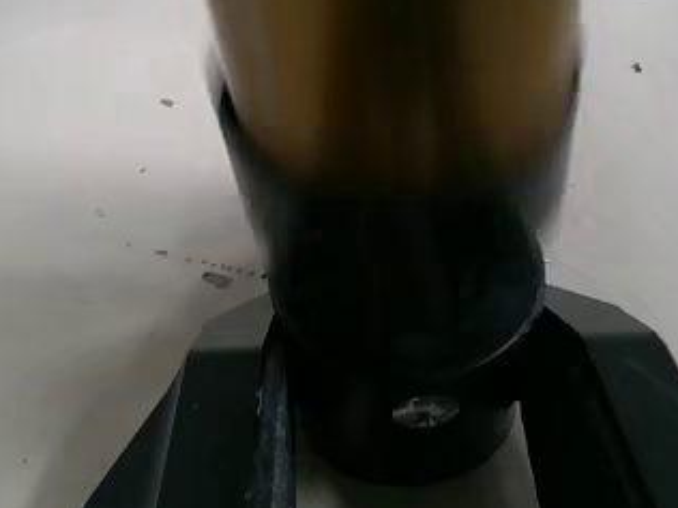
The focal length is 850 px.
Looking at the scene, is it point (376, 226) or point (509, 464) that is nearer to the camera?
point (376, 226)

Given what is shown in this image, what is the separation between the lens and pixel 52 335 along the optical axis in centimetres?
10.4

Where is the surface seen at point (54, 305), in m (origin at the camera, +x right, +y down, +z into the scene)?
(-0.036, 0.007, 0.107)

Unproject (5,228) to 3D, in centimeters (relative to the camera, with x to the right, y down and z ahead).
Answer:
(-4.5, -0.4, 11.3)

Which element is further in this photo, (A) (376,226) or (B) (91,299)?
(B) (91,299)

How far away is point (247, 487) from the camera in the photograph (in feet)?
0.204

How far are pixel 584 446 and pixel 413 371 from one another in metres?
0.015

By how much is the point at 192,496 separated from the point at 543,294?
0.122 ft

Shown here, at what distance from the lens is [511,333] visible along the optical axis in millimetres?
76

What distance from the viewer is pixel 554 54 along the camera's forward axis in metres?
0.060

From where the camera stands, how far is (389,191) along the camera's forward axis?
62mm

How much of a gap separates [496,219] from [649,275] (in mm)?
58

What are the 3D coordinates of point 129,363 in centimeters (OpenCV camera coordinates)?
(-2.5, 1.3, 10.2)

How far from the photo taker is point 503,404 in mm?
84

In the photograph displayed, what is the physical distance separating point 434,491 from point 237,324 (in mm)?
31

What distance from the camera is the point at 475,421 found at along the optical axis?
0.271 feet

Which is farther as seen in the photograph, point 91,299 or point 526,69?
point 91,299

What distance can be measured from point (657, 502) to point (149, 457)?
0.126 ft

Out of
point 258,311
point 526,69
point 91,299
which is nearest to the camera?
point 526,69

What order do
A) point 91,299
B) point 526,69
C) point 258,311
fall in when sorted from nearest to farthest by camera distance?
point 526,69 < point 258,311 < point 91,299

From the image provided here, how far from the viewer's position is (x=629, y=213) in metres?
0.122

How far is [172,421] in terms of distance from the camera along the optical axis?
0.068 m

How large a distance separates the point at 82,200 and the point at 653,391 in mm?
79
